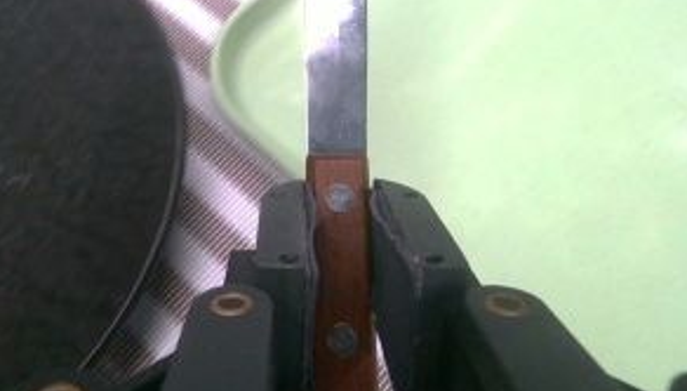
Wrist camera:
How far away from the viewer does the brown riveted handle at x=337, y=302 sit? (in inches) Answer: 3 in
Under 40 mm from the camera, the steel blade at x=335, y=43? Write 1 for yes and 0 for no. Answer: 0
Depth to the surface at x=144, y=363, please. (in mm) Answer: 151 mm
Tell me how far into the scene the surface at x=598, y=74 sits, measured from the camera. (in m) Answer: 0.20 m
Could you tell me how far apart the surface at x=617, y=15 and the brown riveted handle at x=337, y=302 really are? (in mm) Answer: 183 mm
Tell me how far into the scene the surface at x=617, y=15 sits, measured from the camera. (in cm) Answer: 21 cm
